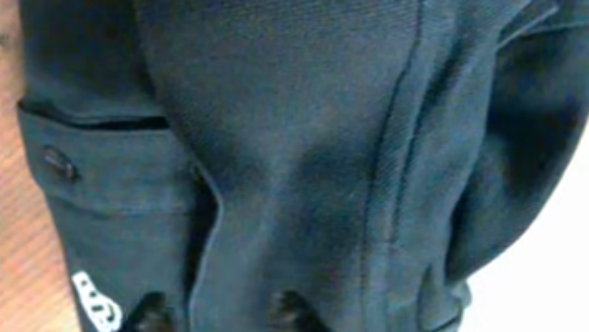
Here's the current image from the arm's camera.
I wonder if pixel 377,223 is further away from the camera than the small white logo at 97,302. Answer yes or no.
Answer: No.
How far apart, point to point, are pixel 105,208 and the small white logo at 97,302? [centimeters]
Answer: 4.1
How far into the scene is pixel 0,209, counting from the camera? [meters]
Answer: 0.207
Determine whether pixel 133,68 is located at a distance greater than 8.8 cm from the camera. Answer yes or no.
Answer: Yes.
